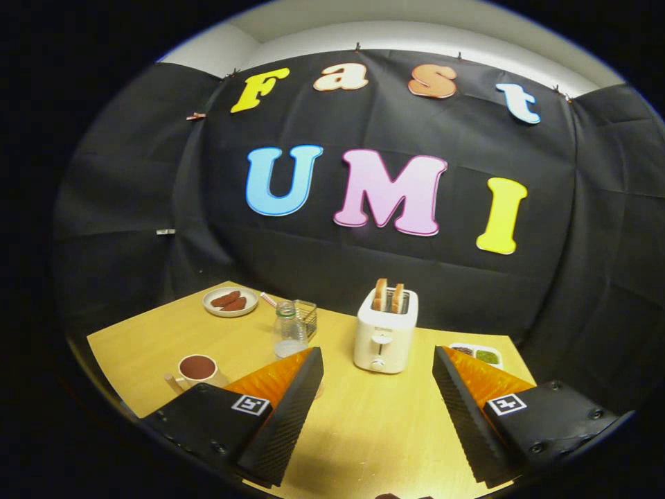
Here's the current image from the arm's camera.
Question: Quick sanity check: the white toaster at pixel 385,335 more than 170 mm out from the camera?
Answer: Yep.

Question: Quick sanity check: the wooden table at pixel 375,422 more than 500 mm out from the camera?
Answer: Nope.

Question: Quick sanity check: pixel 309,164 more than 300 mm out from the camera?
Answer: Yep.

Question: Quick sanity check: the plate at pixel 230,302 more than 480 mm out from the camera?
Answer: Yep.

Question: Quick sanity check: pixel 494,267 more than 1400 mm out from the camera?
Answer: Nope.

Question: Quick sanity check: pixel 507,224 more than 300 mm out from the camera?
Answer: Yep.

